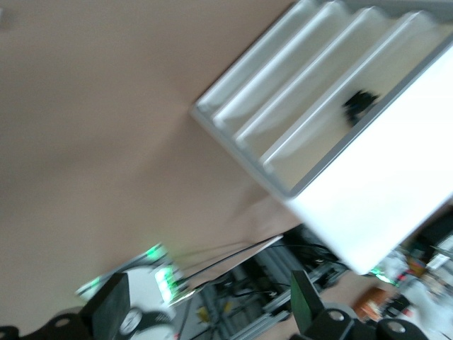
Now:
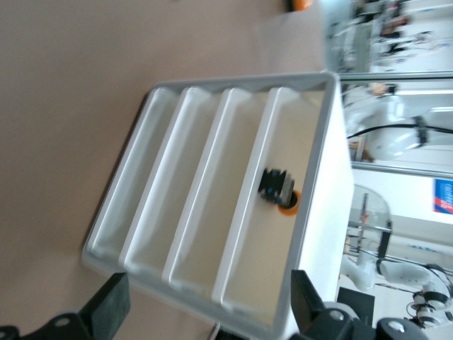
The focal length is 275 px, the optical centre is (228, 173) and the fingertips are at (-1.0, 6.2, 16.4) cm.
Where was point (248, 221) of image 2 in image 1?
[318, 127]
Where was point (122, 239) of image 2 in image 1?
[222, 104]
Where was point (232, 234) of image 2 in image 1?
[296, 125]
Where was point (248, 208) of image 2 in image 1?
[322, 114]
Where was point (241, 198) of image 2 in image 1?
[318, 101]
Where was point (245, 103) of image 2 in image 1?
[375, 26]
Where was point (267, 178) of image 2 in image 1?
[357, 97]
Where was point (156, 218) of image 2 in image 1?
[252, 101]
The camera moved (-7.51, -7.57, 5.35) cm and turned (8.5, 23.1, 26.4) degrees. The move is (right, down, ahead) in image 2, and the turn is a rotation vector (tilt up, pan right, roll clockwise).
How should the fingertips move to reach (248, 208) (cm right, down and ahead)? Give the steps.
Match in image 1: (322, 114)
Lens distortion: small
Corrected for the turn = (322, 114) rotated by (-8.5, -23.1, -26.4) degrees = (186, 147)
Parallax in x = 186 − 248 = -62 px
Pixels from centre = 186 − 228 = -42 px
Depth = (focal length × move right − pixels from centre × move ahead) / parallax = (275 × (-7.51) − (-42) × 5.35) / (-62) = (-2065.25 − (-224.7)) / (-62) = -1840.55 / (-62) = 29.7 cm
Right of the camera = (x − centre x) × depth / focal length = (248 − 228) × 29.7 / 275 = 2.2 cm
Down from the camera = (y − centre y) × depth / focal length = (208 − 173) × 29.7 / 275 = 3.8 cm
From the fingertips = (right, down, depth) − fingertips = (2.2, 3.8, 29.7) − (-1.0, 6.2, 16.4) = (3.2, -2.4, 13.3) cm
Would the fingertips close on that exact spot? no
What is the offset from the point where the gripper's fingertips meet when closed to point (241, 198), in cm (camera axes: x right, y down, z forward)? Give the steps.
Match in image 1: (318, 101)
Lens distortion: small
Corrected for the turn = (318, 101) rotated by (-8.5, -23.1, -26.4) degrees = (177, 138)
Parallax in x = 177 − 241 = -64 px
Pixels from centre = 177 − 228 = -51 px
Depth = (focal length × move right − pixels from centre × move ahead) / parallax = (275 × (-7.51) − (-51) × 5.35) / (-64) = (-2065.25 − (-272.85)) / (-64) = -1792.4 / (-64) = 28.0 cm
Right of the camera = (x − centre x) × depth / focal length = (241 − 228) × 28.0 / 275 = 1.3 cm
Down from the camera = (y − centre y) × depth / focal length = (198 − 173) × 28.0 / 275 = 2.5 cm
From the fingertips = (right, down, depth) − fingertips = (1.3, 2.5, 28.0) − (-1.0, 6.2, 16.4) = (2.3, -3.7, 11.6) cm
Would the fingertips close on that exact spot? no
